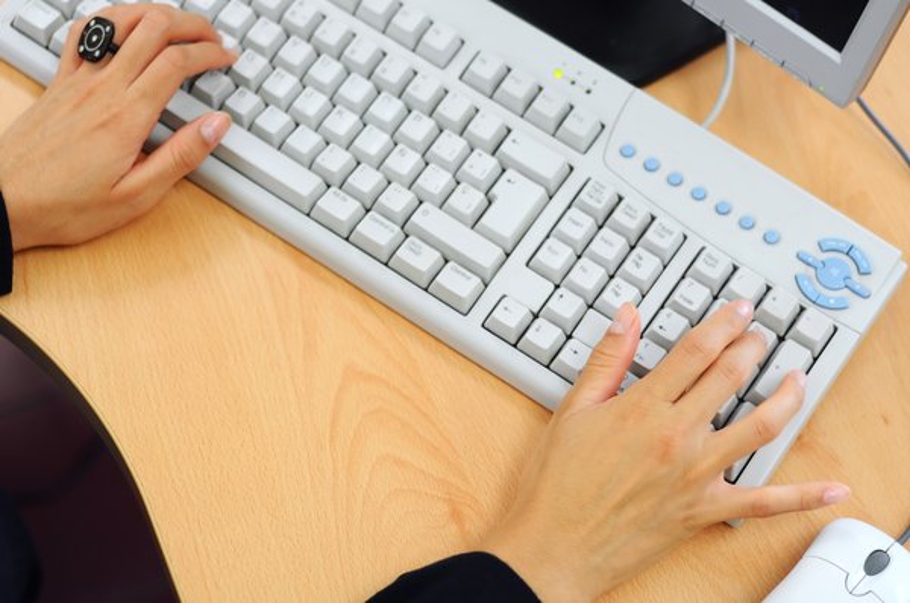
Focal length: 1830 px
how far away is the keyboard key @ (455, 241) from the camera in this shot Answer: 94.3 cm.
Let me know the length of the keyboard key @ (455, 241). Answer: 5.2 cm.
